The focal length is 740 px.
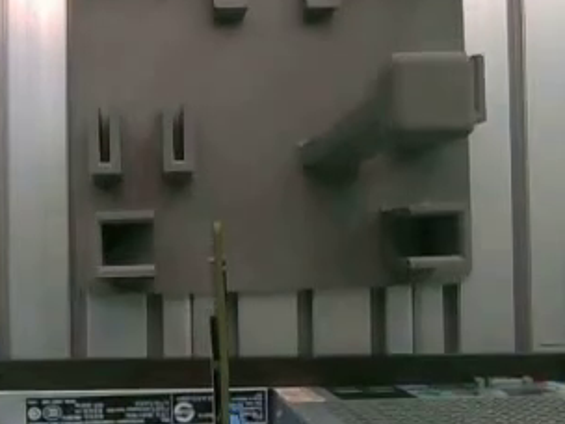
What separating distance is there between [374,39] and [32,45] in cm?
18.0

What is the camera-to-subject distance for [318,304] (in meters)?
0.394

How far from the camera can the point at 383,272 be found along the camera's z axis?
0.397m

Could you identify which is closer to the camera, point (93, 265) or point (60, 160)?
point (93, 265)

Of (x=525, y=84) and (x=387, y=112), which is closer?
(x=387, y=112)

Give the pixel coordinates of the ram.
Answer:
[220,363]

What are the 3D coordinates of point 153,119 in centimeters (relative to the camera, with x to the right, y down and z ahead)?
(-6.7, -4.7, 38.0)

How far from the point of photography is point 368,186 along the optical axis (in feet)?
1.307

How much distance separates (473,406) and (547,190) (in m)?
0.152

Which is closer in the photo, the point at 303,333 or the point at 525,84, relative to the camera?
the point at 303,333

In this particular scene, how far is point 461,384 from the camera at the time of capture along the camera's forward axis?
15.04 inches

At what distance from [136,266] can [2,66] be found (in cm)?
13.3

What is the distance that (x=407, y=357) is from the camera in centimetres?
38.5

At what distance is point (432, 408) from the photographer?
1.045 feet

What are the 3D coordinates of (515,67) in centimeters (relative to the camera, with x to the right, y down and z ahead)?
(12.5, -7.7, 42.5)

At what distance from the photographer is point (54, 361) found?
35.4 cm

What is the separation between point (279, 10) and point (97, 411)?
0.227 metres

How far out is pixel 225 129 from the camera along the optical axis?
38.6cm
